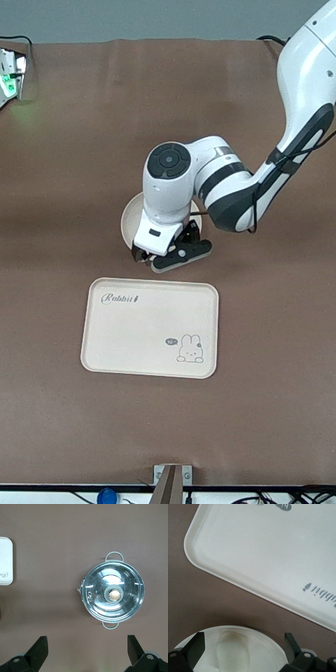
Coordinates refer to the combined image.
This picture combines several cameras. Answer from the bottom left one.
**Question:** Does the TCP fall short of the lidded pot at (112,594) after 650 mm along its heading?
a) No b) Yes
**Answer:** a) No

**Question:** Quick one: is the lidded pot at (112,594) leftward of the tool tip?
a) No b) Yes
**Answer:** a) No

